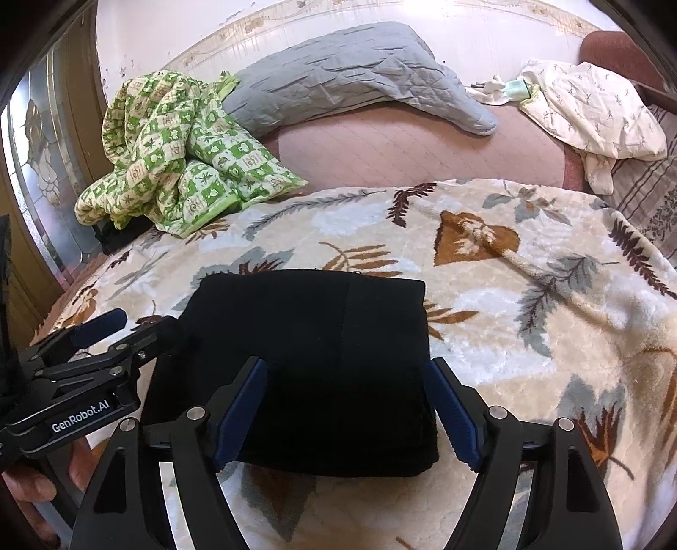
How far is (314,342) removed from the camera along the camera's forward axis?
0.16m

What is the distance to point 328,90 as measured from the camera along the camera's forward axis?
37.3 centimetres

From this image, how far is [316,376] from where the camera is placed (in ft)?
0.47

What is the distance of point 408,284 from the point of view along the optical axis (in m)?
0.18

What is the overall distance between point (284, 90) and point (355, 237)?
13.77 inches

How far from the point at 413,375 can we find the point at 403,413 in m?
0.02

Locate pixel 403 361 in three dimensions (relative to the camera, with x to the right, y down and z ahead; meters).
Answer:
(0.033, 0.040, 0.143)

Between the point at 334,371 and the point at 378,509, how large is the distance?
93 millimetres

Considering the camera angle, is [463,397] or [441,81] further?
[441,81]

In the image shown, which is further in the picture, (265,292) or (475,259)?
(475,259)

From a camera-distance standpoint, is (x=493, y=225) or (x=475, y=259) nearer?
(x=475, y=259)

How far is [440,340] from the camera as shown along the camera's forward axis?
19.7 cm

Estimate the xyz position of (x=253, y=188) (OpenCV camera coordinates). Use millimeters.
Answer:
(-172, -193, 440)

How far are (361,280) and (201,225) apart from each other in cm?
39.3

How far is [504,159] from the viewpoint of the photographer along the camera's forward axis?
1.276ft

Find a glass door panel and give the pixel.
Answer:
(38,169)

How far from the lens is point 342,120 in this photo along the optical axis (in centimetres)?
44.1

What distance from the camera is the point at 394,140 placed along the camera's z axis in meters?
0.43

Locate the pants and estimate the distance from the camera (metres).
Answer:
(305, 339), 0.158 metres
